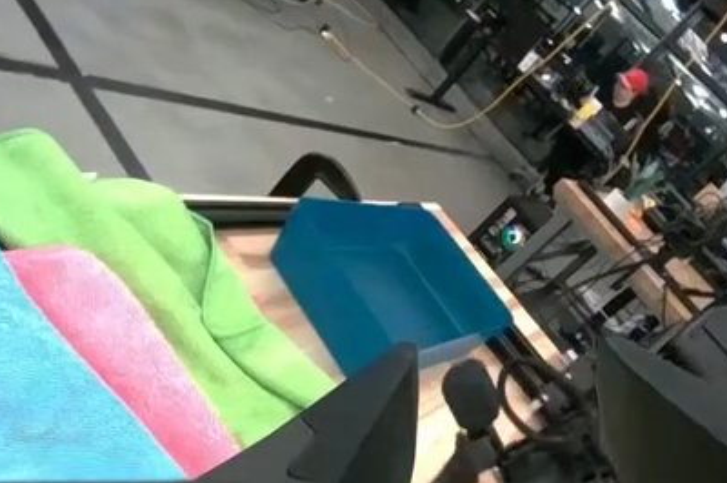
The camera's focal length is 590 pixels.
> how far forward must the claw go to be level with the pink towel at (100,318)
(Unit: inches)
9.2 inches
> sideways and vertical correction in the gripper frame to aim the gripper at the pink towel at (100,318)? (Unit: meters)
0.229 meters left / 0.101 meters down
